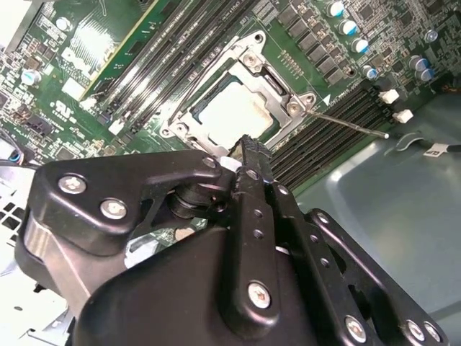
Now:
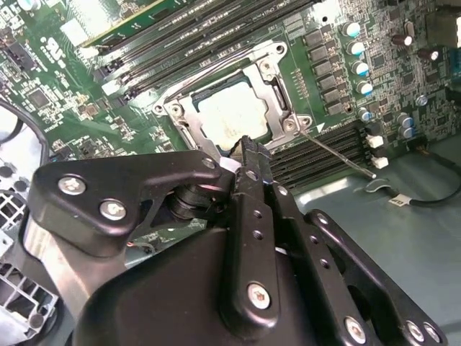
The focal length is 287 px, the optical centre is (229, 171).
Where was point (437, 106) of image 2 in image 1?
[452, 35]
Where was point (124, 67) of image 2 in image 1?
[122, 105]
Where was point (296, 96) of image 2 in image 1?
[291, 78]
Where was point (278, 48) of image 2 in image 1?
[256, 38]
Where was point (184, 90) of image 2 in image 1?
[182, 107]
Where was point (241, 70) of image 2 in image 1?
[227, 71]
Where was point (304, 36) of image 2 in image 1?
[278, 16]
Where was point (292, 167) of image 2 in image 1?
[312, 148]
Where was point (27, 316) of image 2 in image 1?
out of view
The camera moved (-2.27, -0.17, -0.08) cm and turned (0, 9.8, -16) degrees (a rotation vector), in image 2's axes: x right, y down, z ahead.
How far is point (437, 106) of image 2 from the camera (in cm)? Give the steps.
Match in image 1: (452, 35)
Lens distortion: small
Corrected for the turn = (452, 35) rotated by (0, -9.8, 16) degrees = (407, 103)
Parallax in x = 407 − 437 = -30 px
Pixels from centre = 407 − 229 = 178 px
Depth = (focal length × move right − pixels from centre × move ahead) / parallax = (287 × (-2.27) − 178 × (-0.08)) / (-30) = (-651.49 − (-14.24)) / (-30) = -637.25 / (-30) = 21.2 cm
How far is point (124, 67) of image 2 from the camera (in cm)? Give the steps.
Match in image 1: (122, 105)
Lens distortion: small
Corrected for the turn = (122, 105) rotated by (0, -9.8, 16) degrees = (87, 64)
Parallax in x = 87 − 124 = -37 px
Pixels from centre = 87 − 229 = -142 px
Depth = (focal length × move right − pixels from centre × move ahead) / parallax = (287 × (-2.27) − (-142) × (-0.08)) / (-37) = (-651.49 − 11.36) / (-37) = -662.85 / (-37) = 17.9 cm
